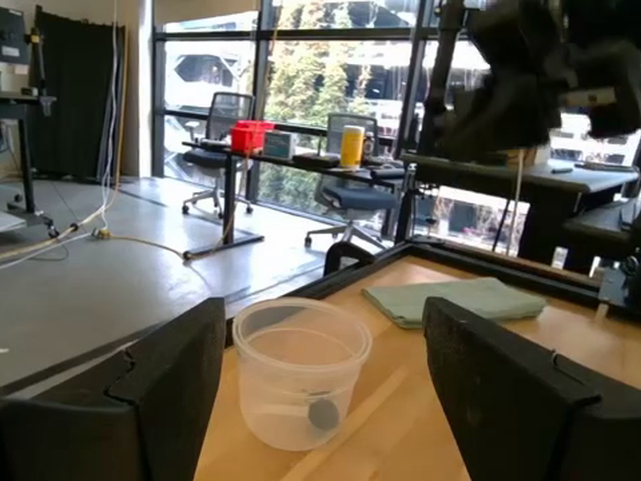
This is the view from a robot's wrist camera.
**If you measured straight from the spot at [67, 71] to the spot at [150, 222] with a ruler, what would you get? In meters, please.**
That's roughly 1.998m.

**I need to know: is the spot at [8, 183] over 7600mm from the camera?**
No

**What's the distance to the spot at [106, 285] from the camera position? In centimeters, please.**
The spot at [106, 285] sits about 234.9cm away.

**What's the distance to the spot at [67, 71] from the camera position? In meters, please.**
The depth is 4.112m.

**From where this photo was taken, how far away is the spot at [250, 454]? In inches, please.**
Roughly 12.4in from the viewpoint.

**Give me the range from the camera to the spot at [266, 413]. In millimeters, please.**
It's roughly 314mm from the lens.

